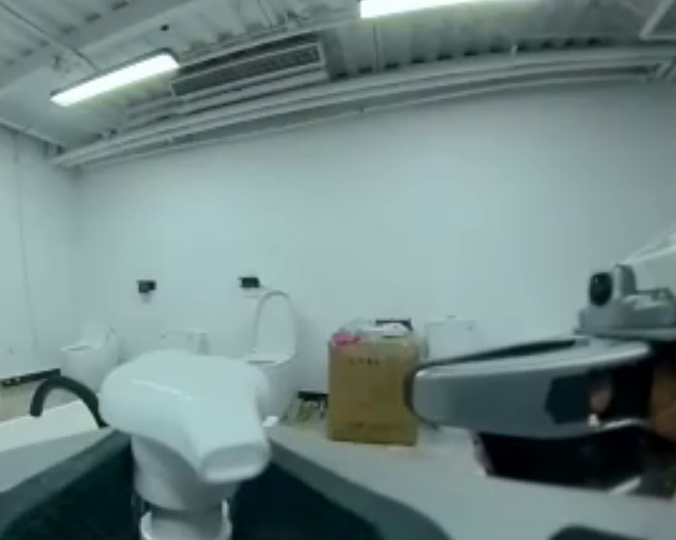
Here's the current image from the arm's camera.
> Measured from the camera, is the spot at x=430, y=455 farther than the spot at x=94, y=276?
no
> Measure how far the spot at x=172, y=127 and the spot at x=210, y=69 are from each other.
76 cm
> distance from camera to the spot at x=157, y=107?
313 cm
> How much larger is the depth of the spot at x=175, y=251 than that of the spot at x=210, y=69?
94 cm
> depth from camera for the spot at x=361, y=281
339 cm
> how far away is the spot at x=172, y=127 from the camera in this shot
309 cm
